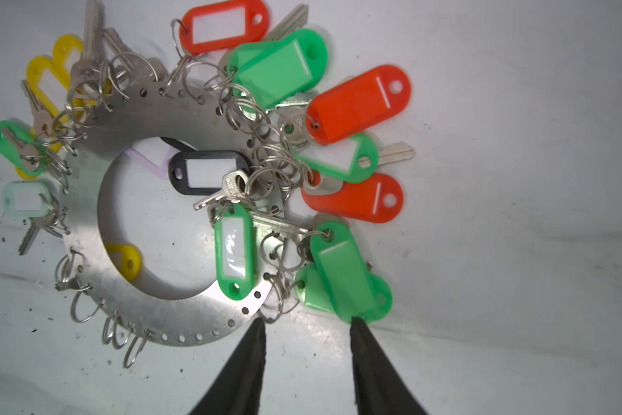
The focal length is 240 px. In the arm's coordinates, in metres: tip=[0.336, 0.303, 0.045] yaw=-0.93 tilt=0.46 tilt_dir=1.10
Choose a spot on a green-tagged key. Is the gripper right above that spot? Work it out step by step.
Green-tagged key: at (285, 69)
Where the gripper would land: (314, 301)
Offset right in the image: about -0.013 m
Offset up in the image: about 0.107 m
Image right, in the arm's axes = (cos(yaw), sin(yaw)) = (cos(-0.93), sin(-0.93)) = (0.598, -0.802)
Image up, in the arm's axes = (-sin(yaw), cos(yaw)) = (0.802, 0.598)
Move = offset right * image right + offset up * image up = -0.013 * (0.598, -0.802) + 0.107 * (0.802, 0.598) = (0.078, 0.074) m
New position = tip + move = (0.336, 0.303) + (0.078, 0.074) = (0.414, 0.377) m
Length of the move = sqrt(0.078^2 + 0.074^2) = 0.108 m
Lined up (within 0.02 m)? 0.108 >= 0.02, so no
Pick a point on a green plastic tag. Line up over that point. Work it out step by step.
Green plastic tag: at (360, 296)
Where the gripper would land: (314, 301)
Offset right in the image: about 0.023 m
Offset up in the image: about 0.007 m
Image right, in the arm's axes = (cos(yaw), sin(yaw)) = (cos(-0.93), sin(-0.93)) = (0.598, -0.802)
Image up, in the arm's axes = (-sin(yaw), cos(yaw)) = (0.802, 0.598)
Move = offset right * image right + offset up * image up = 0.023 * (0.598, -0.802) + 0.007 * (0.802, 0.598) = (0.019, -0.014) m
New position = tip + move = (0.336, 0.303) + (0.019, -0.014) = (0.355, 0.289) m
Length of the move = sqrt(0.019^2 + (-0.014)^2) = 0.024 m
Lined up to begin with (within 0.02 m)? 0.024 >= 0.02, so no
